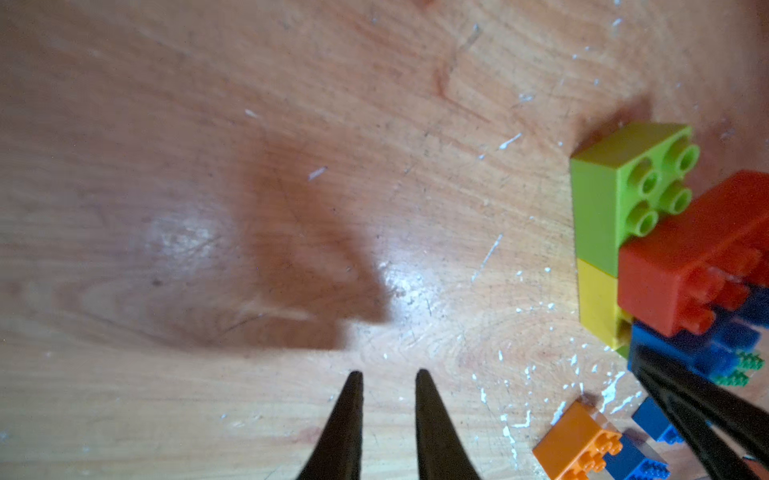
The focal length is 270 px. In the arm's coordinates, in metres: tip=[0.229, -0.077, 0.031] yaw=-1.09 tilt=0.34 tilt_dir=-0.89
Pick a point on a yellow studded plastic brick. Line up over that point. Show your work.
Yellow studded plastic brick: pixel (604, 319)
Where the gripper would land: (373, 346)
Error right in the picture ≈ 0.116 m
Error up in the picture ≈ -0.006 m (measured in the arm's xy plane; from this camera angle, the point appears above the landing spot)
Picture right, in the arm's axes = (cos(yaw), sin(yaw)) = (cos(-1.09), sin(-1.09)) = (0.462, -0.887)
Picture up, in the arm's axes = (-sin(yaw), cos(yaw)) = (0.887, 0.462)
Move = error right * picture right + error up * picture up = 0.116 * (0.462, -0.887) + (-0.006) * (0.887, 0.462) = (0.048, -0.106) m
Goal = tip + move = (0.229, -0.077) + (0.048, -0.106) = (0.277, -0.183) m
Distance to move = sqrt(0.048^2 + (-0.106)^2) = 0.116 m
Lined up to begin with (within 0.02 m)? 0.116 >= 0.02, so no
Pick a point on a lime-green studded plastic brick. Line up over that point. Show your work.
Lime-green studded plastic brick: pixel (629, 172)
Where the gripper would land: (373, 346)
Error right in the picture ≈ 0.089 m
Error up in the picture ≈ 0.064 m
Picture right, in the arm's axes = (cos(yaw), sin(yaw)) = (cos(-1.09), sin(-1.09)) = (0.462, -0.887)
Picture up, in the arm's axes = (-sin(yaw), cos(yaw)) = (0.887, 0.462)
Move = error right * picture right + error up * picture up = 0.089 * (0.462, -0.887) + 0.064 * (0.887, 0.462) = (0.098, -0.049) m
Goal = tip + move = (0.229, -0.077) + (0.098, -0.049) = (0.327, -0.126) m
Distance to move = sqrt(0.098^2 + (-0.049)^2) = 0.110 m
Lined up to begin with (within 0.02 m)? 0.110 >= 0.02, so no
